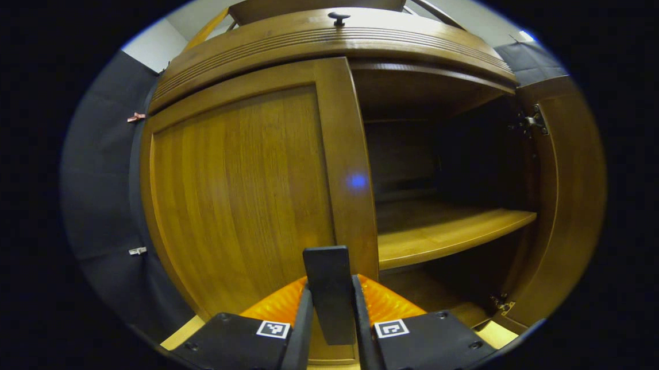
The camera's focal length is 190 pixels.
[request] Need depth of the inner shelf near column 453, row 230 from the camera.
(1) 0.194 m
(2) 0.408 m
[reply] (1)
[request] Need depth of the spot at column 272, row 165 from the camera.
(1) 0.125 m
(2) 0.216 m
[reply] (1)
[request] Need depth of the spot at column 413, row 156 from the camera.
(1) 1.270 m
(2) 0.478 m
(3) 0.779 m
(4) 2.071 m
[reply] (2)
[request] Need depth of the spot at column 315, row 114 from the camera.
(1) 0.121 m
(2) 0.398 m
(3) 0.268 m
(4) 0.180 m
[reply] (1)
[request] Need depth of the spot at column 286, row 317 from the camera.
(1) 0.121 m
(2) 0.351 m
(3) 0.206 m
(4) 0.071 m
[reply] (4)
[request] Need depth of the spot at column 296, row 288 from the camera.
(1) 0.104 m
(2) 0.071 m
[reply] (1)
